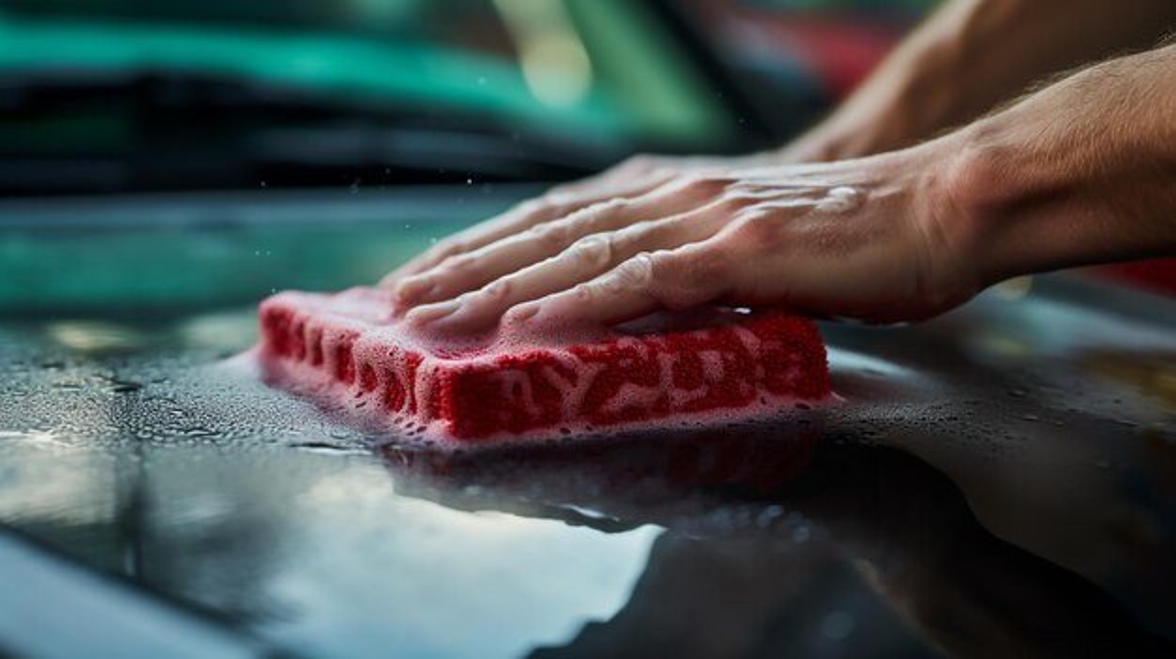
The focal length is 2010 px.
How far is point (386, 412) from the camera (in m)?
0.64
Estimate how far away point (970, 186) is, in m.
0.69
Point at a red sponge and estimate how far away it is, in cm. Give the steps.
Position in the image: (541, 372)
Opposite edges: (260, 355), (823, 378)
Span in pixels = sqrt((823 - 260)^2 + (378 - 355)^2) = 563 px
Physical span: about 18.0 cm
Depth = focal length * physical span / span in pixels = 2010 * 18.0 / 563 = 64.3 cm
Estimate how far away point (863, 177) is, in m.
0.73
